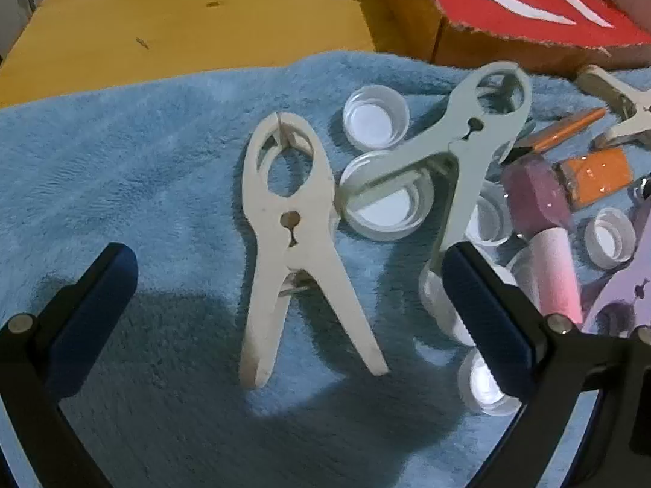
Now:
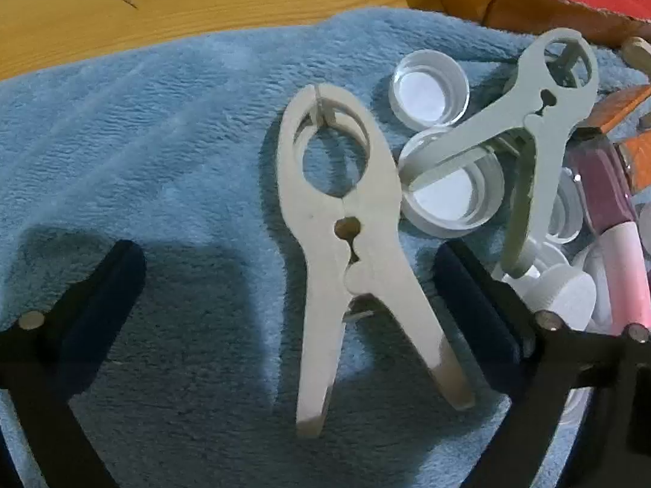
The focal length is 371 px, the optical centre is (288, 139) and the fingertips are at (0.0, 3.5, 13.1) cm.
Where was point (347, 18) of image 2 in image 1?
[311, 60]
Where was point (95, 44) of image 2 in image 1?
[112, 77]
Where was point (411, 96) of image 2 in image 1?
[362, 124]
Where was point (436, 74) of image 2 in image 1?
[385, 106]
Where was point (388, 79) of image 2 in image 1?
[342, 110]
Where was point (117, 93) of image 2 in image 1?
[128, 116]
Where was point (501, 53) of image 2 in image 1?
[447, 87]
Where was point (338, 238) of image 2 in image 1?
[282, 227]
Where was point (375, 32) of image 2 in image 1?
[334, 72]
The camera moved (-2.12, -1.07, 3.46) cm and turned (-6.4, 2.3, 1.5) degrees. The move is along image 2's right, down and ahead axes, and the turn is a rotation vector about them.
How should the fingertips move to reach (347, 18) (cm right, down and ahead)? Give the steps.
In image 1: (311, 60)
Lens distortion: small
With the camera's turn undone = (311, 60) rotated by (6.4, -2.3, -1.5) degrees = (294, 15)
Disparity in x = 294 - 347 = -53 px
Pixels from centre = 294 - 288 = 6 px
Depth = (focal length * move right - pixels from centre * move ahead) / disparity = (371 * (-2.12) - 6 * 3.46) / (-53) = (-786.52 - 20.76) / (-53) = -807.28 / (-53) = 15.2 cm
Right of the camera: about 2.5 cm
Down from the camera: about -5.2 cm
From the fingertips = (right, down, depth) - fingertips = (2.5, -5.2, 15.2) - (0.0, 3.5, 13.1) = (2.5, -8.7, 2.1) cm
Would the fingertips close on that exact spot? no
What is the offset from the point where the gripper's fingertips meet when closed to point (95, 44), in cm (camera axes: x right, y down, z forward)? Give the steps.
In image 1: (112, 77)
Lens distortion: too large to triangulate
Depth by eye: about 18.2 cm
Right of the camera: about -10.8 cm
Down from the camera: about -5.3 cm
From the fingertips = (right, down, depth) - fingertips = (-10.8, -5.3, 18.2) - (0.0, 3.5, 13.1) = (-10.8, -8.8, 5.1) cm
Would the fingertips close on that exact spot? no
